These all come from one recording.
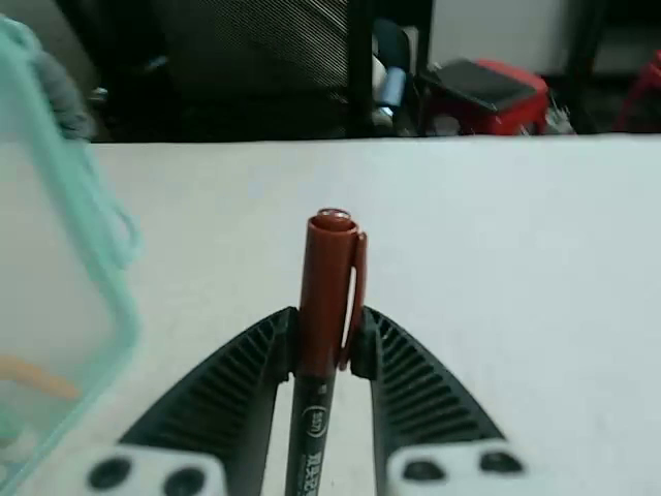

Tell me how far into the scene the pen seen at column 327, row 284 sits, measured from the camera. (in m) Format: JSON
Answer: {"estimate_m": 0.124}
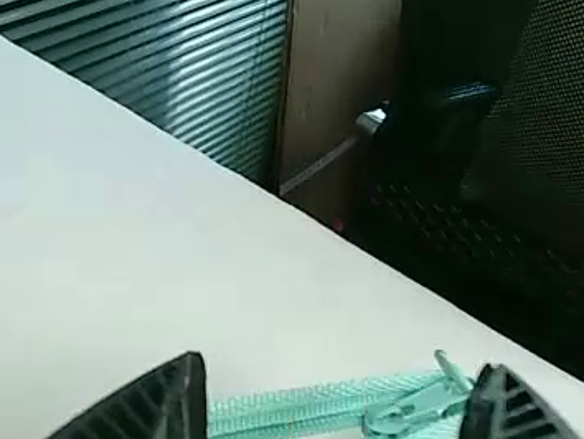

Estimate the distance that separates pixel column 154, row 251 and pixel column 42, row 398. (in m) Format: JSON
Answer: {"estimate_m": 0.141}
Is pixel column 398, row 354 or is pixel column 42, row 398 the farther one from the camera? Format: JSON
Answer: {"estimate": "pixel column 398, row 354"}
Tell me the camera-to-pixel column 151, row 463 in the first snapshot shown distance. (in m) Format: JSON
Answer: {"estimate_m": 0.074}
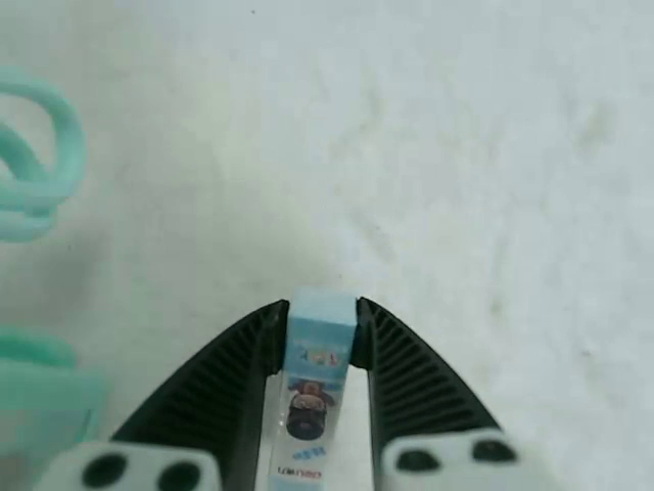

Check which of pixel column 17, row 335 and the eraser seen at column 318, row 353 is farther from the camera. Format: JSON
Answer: {"estimate": "pixel column 17, row 335"}
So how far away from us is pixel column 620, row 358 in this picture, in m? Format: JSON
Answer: {"estimate_m": 0.150}
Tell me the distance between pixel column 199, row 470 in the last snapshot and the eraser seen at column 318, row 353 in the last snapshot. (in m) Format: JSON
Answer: {"estimate_m": 0.055}
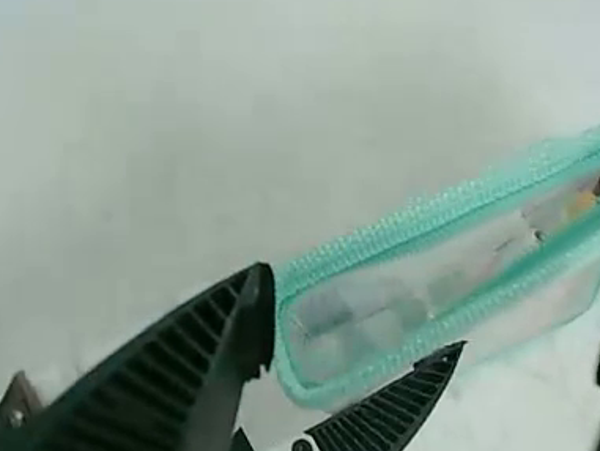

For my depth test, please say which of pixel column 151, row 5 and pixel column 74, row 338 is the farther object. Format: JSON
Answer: {"estimate": "pixel column 151, row 5"}
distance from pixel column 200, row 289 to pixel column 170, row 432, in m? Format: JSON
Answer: {"estimate_m": 0.291}
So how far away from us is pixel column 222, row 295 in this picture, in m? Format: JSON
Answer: {"estimate_m": 0.124}
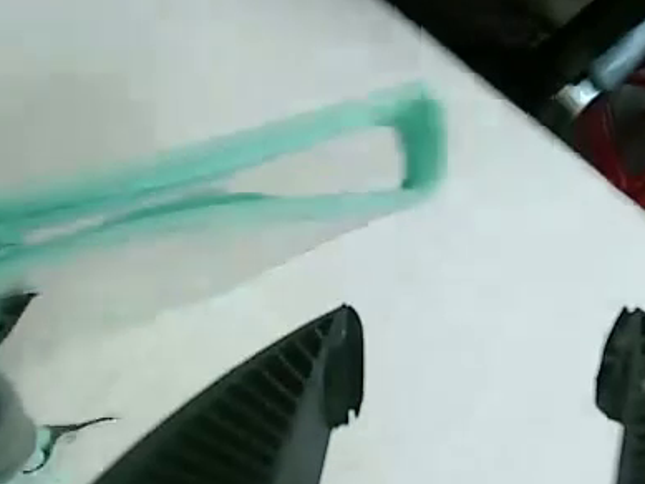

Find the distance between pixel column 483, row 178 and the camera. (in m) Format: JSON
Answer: {"estimate_m": 0.464}
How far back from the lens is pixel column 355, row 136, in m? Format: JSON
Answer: {"estimate_m": 0.432}
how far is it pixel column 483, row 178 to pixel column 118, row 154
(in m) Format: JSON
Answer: {"estimate_m": 0.219}
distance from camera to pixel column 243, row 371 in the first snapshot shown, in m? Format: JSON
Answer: {"estimate_m": 0.103}
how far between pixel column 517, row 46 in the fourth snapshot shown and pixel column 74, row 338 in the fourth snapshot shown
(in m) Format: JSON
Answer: {"estimate_m": 0.291}
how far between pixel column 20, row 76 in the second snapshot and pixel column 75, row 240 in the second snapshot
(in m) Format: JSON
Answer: {"estimate_m": 0.216}
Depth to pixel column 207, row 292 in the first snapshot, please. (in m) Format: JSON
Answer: {"estimate_m": 0.363}
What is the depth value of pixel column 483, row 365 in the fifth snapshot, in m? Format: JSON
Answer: {"estimate_m": 0.423}
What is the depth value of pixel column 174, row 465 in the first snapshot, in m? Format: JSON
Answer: {"estimate_m": 0.074}
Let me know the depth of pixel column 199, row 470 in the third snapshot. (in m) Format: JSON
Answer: {"estimate_m": 0.073}
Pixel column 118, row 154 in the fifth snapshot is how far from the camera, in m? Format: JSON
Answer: {"estimate_m": 0.372}
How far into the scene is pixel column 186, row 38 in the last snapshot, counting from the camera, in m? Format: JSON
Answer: {"estimate_m": 0.407}
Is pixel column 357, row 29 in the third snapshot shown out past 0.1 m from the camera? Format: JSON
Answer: {"estimate": true}
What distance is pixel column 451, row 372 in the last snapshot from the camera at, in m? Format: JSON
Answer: {"estimate_m": 0.413}
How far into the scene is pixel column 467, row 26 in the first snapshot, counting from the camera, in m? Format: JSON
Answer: {"estimate_m": 1.872}
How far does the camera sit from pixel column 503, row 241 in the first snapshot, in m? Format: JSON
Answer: {"estimate_m": 0.441}
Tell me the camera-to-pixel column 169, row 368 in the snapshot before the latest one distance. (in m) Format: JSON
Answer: {"estimate_m": 0.106}
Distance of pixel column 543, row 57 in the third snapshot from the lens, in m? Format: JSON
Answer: {"estimate_m": 0.148}
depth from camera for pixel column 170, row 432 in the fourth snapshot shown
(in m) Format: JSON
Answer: {"estimate_m": 0.095}
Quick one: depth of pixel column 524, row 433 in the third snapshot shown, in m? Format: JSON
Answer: {"estimate_m": 0.154}
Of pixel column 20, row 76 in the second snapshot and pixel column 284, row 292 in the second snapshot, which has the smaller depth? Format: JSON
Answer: {"estimate": "pixel column 284, row 292 in the second snapshot"}
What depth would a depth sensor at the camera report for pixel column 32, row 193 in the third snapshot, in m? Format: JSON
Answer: {"estimate_m": 0.161}
